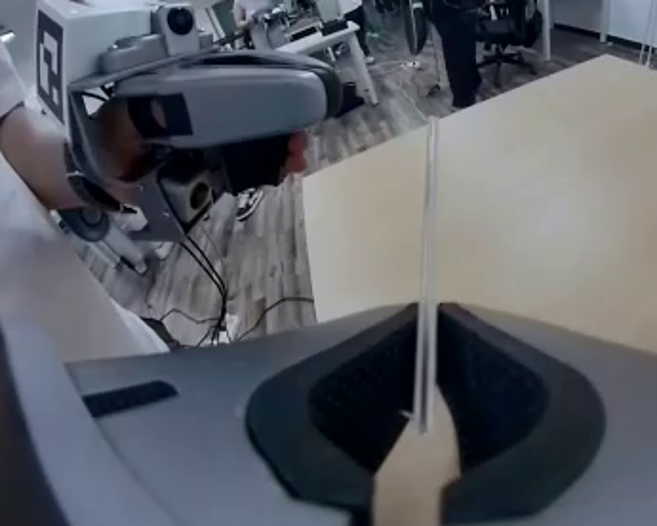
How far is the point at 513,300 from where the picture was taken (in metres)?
0.312

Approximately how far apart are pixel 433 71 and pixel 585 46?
69.83 inches

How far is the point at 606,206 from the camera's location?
0.286 m

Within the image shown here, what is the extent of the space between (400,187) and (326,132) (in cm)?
235.0

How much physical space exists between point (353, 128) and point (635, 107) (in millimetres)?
2363

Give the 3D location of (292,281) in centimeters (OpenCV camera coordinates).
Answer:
(-19.7, 10.0, 168.9)

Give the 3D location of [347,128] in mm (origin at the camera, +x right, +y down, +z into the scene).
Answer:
(123, -1215, 2485)

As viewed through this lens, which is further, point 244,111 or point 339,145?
point 339,145

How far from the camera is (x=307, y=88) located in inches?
4.53

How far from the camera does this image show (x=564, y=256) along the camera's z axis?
296mm

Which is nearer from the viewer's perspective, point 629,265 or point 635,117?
point 629,265

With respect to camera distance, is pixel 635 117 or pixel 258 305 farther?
pixel 258 305

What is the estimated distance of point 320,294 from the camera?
0.466 m

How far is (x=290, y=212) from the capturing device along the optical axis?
2081 mm

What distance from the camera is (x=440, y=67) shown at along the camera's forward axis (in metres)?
2.500

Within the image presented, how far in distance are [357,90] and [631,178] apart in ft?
9.776

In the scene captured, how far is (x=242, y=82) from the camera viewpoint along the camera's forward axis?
11.4cm

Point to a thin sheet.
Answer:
(425, 241)
